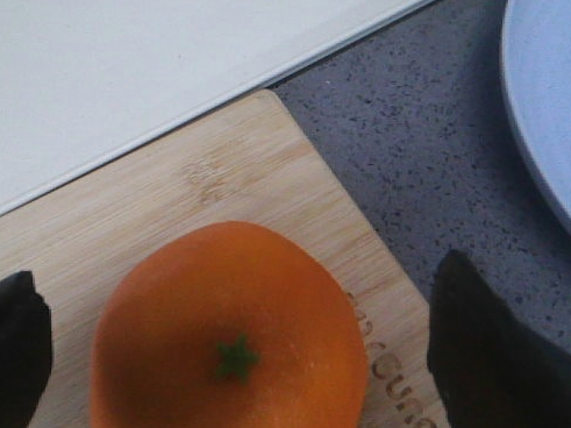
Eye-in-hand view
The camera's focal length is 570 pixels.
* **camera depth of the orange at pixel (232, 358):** 13 centimetres
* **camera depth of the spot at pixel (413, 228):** 23 centimetres
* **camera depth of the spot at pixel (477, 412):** 9 centimetres
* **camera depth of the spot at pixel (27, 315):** 9 centimetres
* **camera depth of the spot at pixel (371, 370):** 19 centimetres
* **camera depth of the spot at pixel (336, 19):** 26 centimetres
